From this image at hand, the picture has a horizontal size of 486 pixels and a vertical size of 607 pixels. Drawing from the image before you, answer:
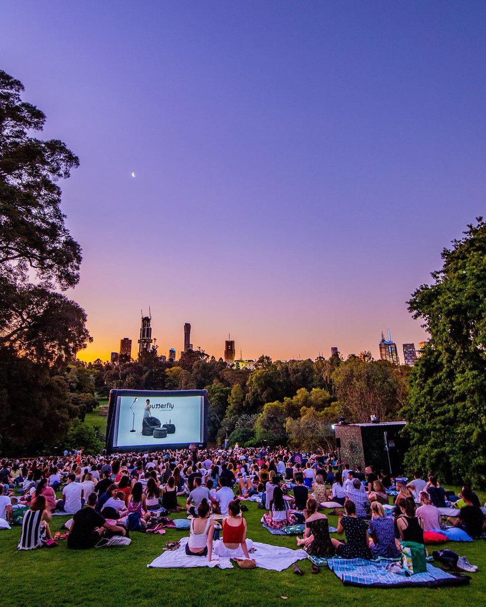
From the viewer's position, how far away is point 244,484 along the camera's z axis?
1159 centimetres

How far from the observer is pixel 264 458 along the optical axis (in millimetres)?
20125

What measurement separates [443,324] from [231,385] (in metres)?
58.8

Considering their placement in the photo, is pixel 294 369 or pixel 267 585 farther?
pixel 294 369

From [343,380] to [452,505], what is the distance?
25130 mm

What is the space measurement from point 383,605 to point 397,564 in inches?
42.3

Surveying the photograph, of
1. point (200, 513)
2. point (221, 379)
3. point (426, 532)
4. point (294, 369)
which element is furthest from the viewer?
point (221, 379)

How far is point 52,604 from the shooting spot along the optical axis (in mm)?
3703

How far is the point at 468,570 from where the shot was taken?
4.65 meters

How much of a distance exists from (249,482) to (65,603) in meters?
8.50

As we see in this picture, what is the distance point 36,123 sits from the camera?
17.0 metres

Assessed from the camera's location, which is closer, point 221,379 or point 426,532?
point 426,532

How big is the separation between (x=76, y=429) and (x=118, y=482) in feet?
107

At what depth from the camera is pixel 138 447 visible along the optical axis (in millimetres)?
24922

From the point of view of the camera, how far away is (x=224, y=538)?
16.6 ft

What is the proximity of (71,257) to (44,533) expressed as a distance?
51.1ft

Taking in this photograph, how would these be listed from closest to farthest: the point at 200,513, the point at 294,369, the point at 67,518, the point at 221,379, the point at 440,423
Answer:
the point at 200,513 < the point at 67,518 < the point at 440,423 < the point at 294,369 < the point at 221,379

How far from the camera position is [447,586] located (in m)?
4.23

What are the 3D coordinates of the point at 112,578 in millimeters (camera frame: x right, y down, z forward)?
(-1568, 3309, 4344)

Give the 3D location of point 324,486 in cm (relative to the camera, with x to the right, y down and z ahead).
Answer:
(199, 445, 880)

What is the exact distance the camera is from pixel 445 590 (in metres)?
4.13

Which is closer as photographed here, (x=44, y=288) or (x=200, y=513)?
(x=200, y=513)

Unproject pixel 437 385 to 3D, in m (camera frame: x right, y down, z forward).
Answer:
(7.47, 3.13, 13.88)
